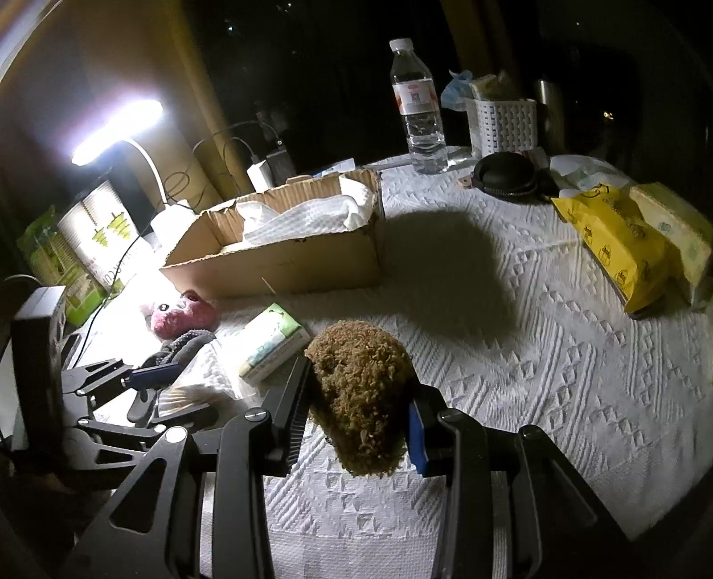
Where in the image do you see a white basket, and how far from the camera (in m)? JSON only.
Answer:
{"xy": [501, 121], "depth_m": 0.303}

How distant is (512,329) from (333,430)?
157mm

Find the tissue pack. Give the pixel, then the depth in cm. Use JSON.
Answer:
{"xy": [274, 341], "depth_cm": 20.4}

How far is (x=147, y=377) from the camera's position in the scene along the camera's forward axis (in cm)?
18.1

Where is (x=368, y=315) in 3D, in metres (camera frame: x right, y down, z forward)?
(0.013, 0.020, 0.232)

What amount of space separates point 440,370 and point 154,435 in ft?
0.638

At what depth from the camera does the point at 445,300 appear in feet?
0.725

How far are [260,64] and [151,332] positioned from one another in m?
0.636

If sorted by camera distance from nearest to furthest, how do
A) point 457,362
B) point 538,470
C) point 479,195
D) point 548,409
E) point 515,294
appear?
point 538,470 < point 548,409 < point 457,362 < point 515,294 < point 479,195

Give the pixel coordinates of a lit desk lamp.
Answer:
[115, 128]

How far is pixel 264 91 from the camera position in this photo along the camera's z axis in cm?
51.3

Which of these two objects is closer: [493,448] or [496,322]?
[493,448]

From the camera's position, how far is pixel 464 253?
253mm

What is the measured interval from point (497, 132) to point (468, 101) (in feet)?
0.267

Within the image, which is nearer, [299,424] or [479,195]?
[299,424]

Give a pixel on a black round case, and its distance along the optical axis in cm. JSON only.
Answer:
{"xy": [505, 174], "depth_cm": 27.3}

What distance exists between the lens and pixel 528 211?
271 millimetres

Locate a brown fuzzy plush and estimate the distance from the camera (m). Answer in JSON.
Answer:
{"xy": [361, 391], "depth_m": 0.093}

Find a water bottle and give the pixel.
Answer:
[418, 111]

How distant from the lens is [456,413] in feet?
0.257

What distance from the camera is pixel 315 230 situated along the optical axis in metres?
0.200

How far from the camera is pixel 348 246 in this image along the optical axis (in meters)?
0.217

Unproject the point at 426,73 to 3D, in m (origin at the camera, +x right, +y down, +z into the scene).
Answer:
(0.104, -0.308, 0.288)
